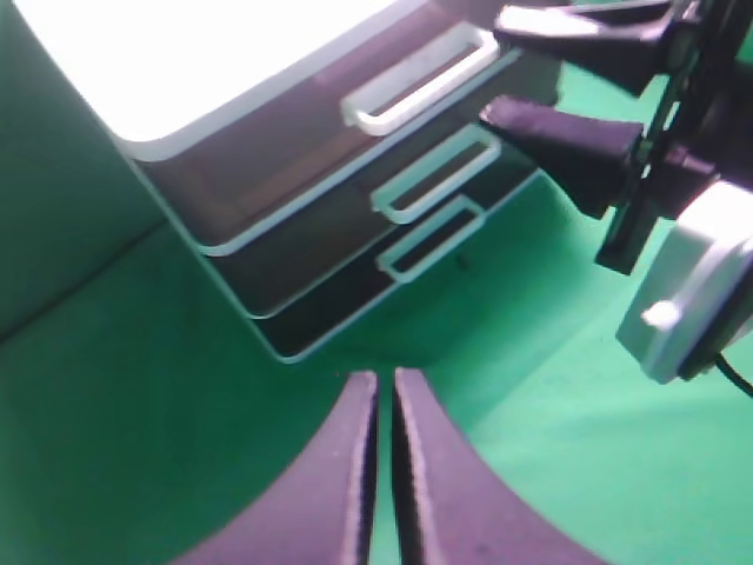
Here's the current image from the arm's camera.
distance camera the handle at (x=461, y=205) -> 52.7 cm.
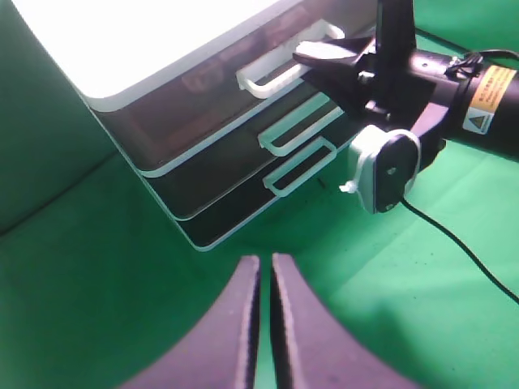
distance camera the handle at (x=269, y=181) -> 51.0 cm.
